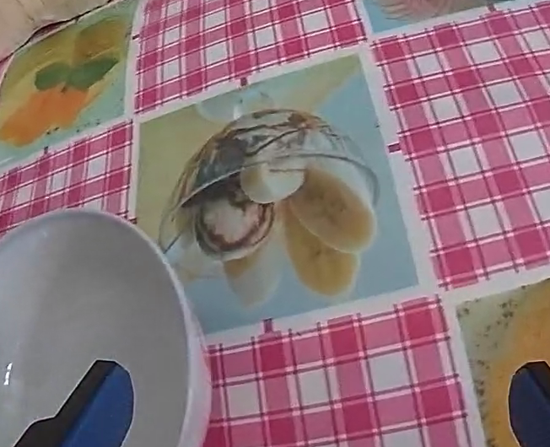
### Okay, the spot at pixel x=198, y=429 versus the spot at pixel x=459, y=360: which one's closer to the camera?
Of the spot at pixel x=198, y=429 and the spot at pixel x=459, y=360, the one in front from the camera's view is the spot at pixel x=198, y=429.

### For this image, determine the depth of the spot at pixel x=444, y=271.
The picture puts the spot at pixel x=444, y=271 at a depth of 171 millimetres.

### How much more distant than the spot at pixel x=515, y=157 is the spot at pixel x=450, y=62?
Subtracting the depth of the spot at pixel x=515, y=157 from that of the spot at pixel x=450, y=62 gives 29 millimetres.

